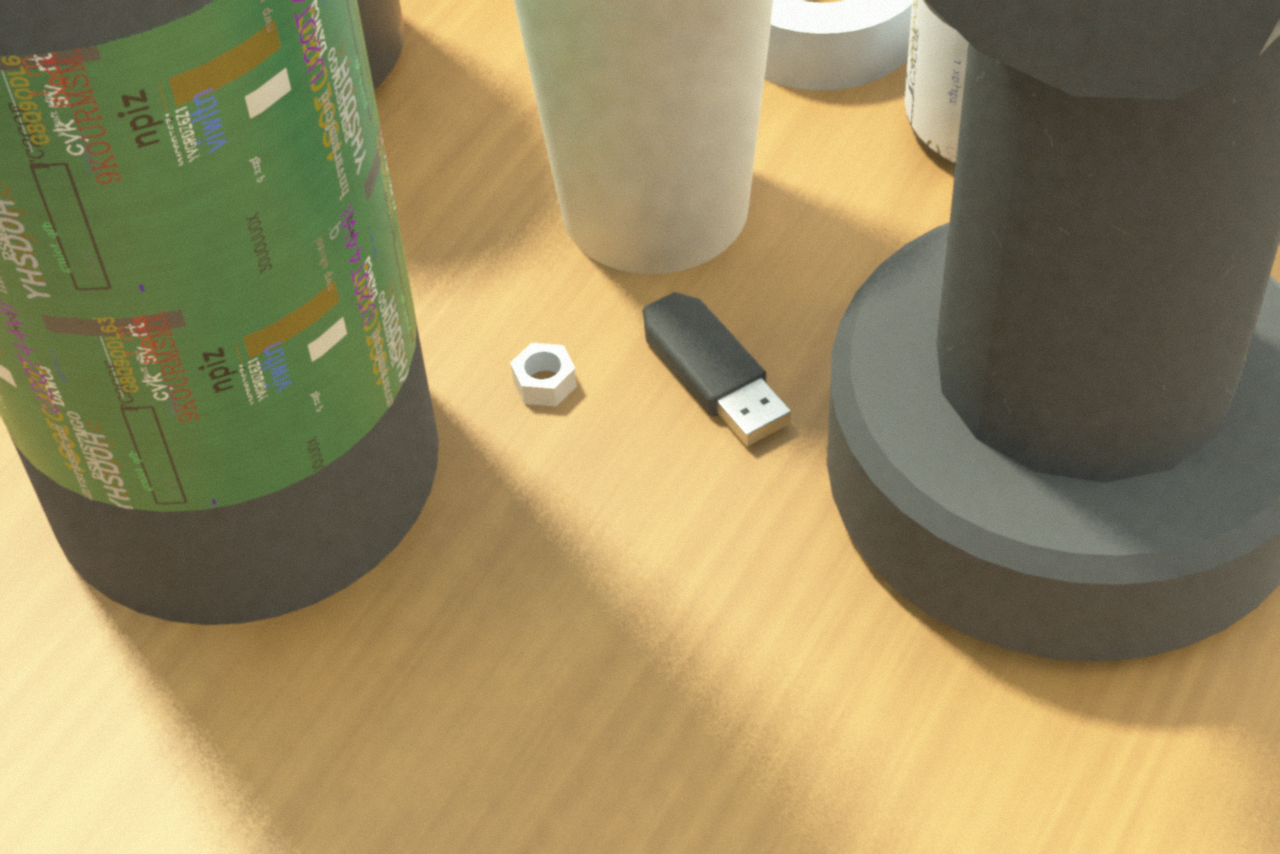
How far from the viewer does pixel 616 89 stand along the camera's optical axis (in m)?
0.436

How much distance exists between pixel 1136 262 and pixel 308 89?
0.477 ft

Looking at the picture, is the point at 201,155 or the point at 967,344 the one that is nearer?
the point at 201,155

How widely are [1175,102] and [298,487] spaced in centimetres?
18.4

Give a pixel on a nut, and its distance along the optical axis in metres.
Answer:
(543, 362), 0.467 metres

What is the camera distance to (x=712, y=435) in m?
0.454

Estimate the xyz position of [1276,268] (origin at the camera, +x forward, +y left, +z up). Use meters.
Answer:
(0.480, -0.151, 0.038)

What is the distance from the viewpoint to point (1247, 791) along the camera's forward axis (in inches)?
15.45

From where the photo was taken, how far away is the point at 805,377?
18.28 inches

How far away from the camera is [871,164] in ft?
1.667

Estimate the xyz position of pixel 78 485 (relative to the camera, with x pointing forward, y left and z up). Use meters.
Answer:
(0.397, 0.110, -0.012)

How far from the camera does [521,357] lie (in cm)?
46.3

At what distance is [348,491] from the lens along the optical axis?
1.353 feet

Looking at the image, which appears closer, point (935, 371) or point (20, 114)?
point (20, 114)

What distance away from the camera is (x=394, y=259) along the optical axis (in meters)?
0.398

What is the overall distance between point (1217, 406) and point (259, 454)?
0.186 metres

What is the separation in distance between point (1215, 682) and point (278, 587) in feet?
0.632

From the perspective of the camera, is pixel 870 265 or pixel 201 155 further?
pixel 870 265
